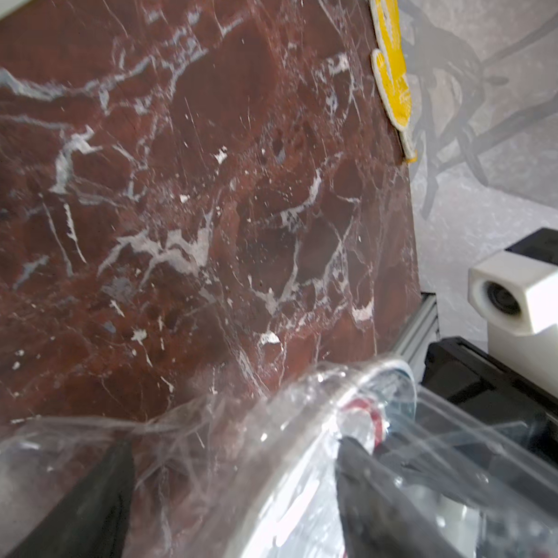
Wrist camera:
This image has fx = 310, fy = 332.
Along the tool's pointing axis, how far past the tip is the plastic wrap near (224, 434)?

11.5 centimeters

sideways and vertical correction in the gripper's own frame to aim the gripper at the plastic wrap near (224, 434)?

left by 0.8 centimeters, down by 13.9 centimeters

